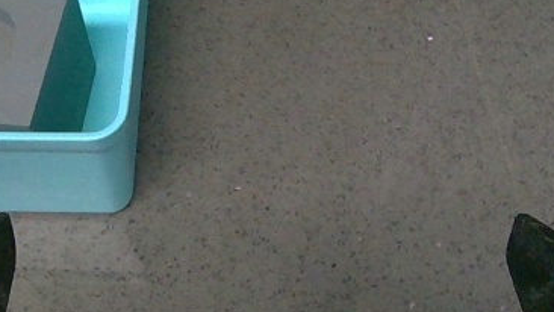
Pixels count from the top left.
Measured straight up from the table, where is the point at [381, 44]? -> It's 0 mm up.
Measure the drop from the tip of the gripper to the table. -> The tips are 213 mm up.
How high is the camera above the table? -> The camera is at 309 mm.
